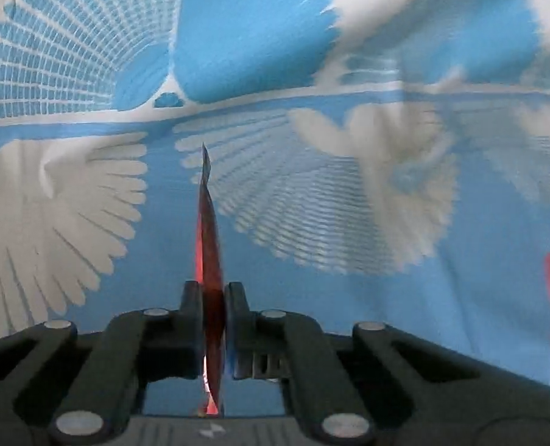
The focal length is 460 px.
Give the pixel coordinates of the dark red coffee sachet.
<208, 243>
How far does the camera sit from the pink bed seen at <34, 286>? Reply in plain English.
I can't see the pink bed here.
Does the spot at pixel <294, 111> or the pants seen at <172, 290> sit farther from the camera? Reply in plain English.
I can't find the pants in this picture.
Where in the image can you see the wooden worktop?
The camera can't see the wooden worktop from here.
